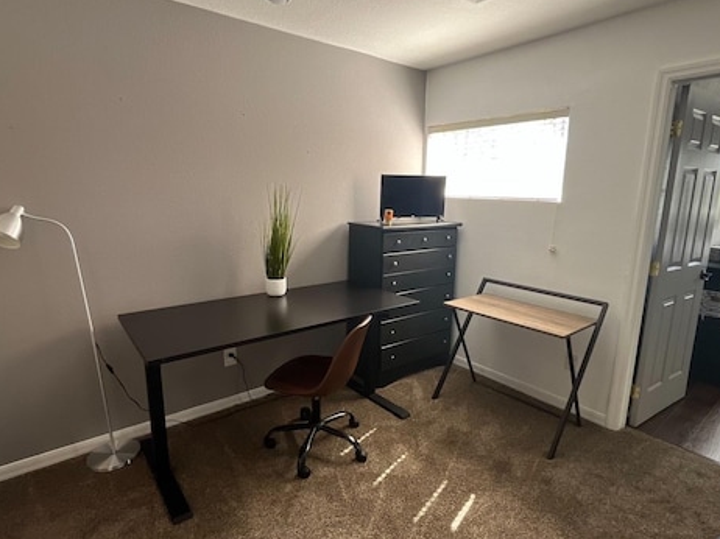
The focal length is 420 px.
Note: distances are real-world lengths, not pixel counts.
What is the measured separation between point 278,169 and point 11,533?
2258 mm

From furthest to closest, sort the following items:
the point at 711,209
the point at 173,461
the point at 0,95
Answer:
the point at 711,209, the point at 173,461, the point at 0,95

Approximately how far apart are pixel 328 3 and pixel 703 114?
2.31 meters

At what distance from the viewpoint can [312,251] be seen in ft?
10.2

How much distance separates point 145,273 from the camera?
2428 millimetres

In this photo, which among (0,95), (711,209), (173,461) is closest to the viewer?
(0,95)

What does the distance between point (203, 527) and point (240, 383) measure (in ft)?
3.60

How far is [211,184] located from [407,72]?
1.88 meters

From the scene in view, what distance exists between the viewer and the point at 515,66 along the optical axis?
291 cm

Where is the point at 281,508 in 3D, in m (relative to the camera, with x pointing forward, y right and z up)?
(1.97, -0.36, -1.11)

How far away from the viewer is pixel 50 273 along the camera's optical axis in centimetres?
215

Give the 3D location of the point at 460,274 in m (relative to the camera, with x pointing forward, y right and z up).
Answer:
(3.48, 0.84, -0.05)

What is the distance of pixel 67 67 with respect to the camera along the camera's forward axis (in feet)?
6.82

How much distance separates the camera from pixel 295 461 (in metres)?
2.30

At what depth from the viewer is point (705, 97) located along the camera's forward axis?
2.50m

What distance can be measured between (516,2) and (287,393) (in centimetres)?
236

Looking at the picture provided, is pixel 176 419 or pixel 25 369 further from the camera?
pixel 176 419

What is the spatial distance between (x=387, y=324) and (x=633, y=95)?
205cm

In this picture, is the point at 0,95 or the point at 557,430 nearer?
the point at 0,95

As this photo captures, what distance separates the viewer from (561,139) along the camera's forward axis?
2.76 metres

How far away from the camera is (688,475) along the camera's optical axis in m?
2.18

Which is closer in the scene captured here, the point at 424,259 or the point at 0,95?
the point at 0,95

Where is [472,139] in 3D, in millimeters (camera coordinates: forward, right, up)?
(3357, 908, 1036)
